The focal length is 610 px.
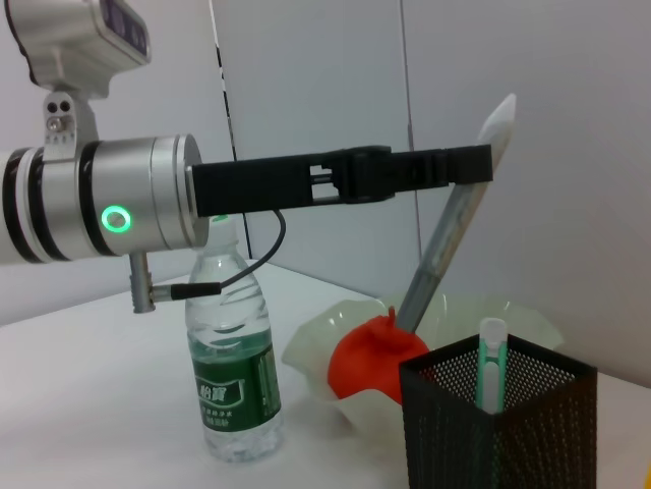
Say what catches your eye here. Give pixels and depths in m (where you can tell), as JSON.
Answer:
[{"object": "mint-green art knife", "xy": [492, 359], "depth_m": 0.350}, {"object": "pale green fruit plate", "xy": [529, 321], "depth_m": 0.521}, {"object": "glue", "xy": [448, 239]}, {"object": "bottle", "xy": [232, 377], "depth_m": 0.434}, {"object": "orange", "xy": [361, 362], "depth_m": 0.482}, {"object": "pen holder", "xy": [509, 433], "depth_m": 0.283}]

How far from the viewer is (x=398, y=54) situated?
63.5cm

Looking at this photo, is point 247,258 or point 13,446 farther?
point 247,258

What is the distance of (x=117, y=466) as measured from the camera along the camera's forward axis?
0.47 metres

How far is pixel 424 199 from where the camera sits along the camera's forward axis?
2.148 feet

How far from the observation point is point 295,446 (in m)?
0.47

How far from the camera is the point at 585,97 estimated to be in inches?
19.06

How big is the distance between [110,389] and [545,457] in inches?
17.22

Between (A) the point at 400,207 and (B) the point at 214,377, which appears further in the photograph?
(A) the point at 400,207

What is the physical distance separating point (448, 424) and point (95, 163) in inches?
8.56

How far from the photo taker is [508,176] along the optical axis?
560 millimetres

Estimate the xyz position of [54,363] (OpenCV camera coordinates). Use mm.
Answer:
(-301, 126, 674)

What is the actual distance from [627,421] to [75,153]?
1.359ft

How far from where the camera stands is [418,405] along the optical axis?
12.68 inches

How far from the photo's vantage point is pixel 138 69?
87.4cm

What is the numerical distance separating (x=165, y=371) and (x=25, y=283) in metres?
0.34

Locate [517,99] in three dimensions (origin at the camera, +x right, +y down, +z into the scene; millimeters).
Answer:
(159, -127, 534)

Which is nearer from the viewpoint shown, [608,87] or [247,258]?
[608,87]
